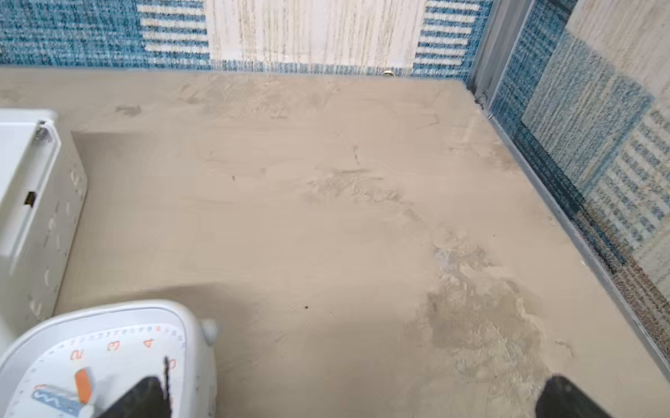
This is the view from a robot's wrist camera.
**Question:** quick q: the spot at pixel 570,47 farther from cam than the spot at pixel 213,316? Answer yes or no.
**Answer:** yes

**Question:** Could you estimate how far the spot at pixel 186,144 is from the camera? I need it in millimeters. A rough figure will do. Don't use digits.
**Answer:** three hundred forty-one millimetres

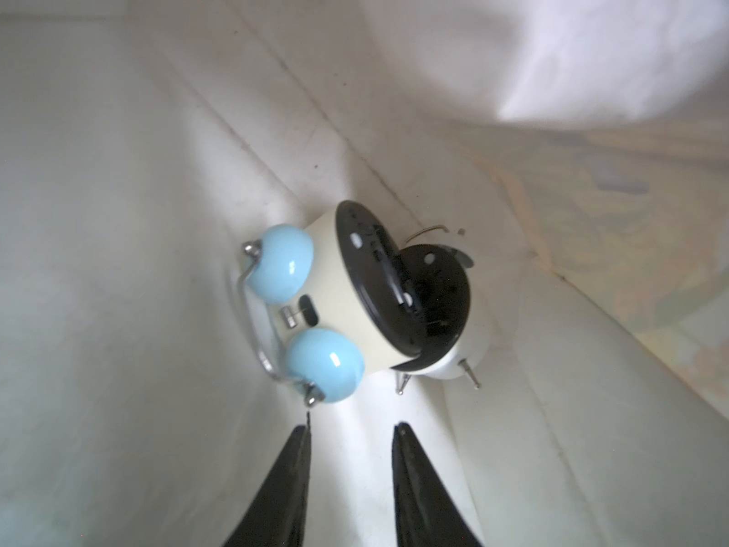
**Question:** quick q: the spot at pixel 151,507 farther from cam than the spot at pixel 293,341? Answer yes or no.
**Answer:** no

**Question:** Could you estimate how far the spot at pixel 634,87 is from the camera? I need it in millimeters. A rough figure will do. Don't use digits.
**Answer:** fifty-six millimetres

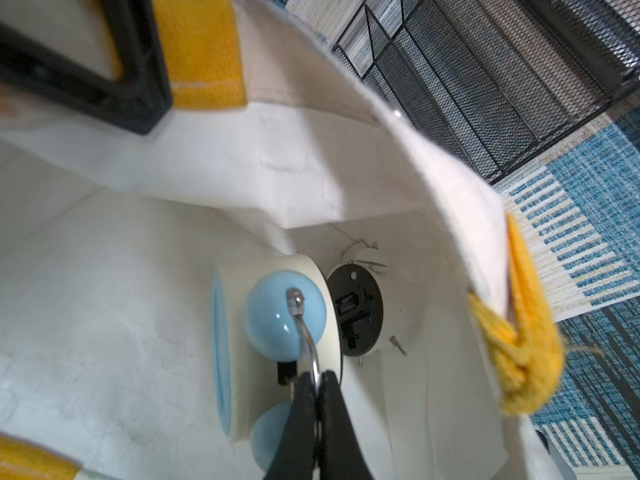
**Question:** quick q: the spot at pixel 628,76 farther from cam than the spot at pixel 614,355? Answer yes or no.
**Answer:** no

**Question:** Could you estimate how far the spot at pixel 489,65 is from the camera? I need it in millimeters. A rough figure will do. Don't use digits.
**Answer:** four hundred fifty-one millimetres

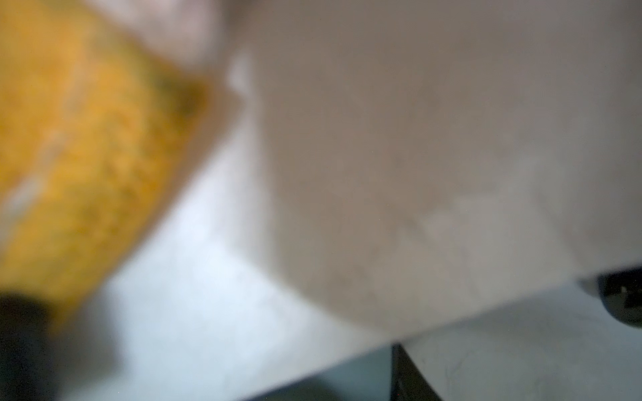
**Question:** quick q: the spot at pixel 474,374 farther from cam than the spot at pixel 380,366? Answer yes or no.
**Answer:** yes

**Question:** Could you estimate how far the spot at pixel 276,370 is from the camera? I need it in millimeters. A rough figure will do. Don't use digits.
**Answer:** forty millimetres

